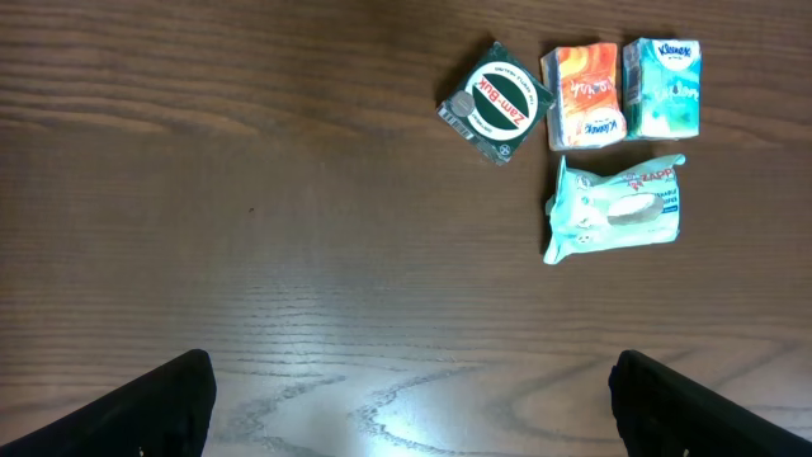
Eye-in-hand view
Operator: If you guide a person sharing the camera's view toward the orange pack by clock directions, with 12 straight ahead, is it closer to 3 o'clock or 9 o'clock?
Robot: 3 o'clock
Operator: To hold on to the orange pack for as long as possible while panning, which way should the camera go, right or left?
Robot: right
